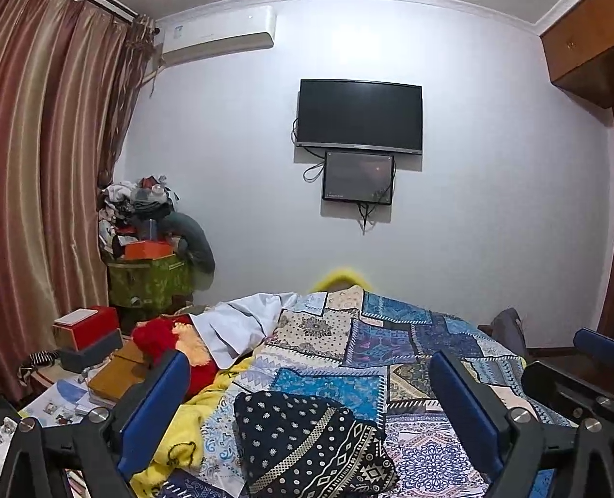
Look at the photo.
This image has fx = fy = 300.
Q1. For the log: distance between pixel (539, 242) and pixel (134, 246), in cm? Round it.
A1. 255 cm

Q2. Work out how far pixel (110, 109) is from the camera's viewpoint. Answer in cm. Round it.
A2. 164 cm

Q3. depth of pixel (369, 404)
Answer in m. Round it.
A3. 0.58 m

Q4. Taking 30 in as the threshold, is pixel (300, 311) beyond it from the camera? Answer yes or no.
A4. yes

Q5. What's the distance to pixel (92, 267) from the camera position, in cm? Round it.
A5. 151 cm

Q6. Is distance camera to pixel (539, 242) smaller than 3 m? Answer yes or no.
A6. yes

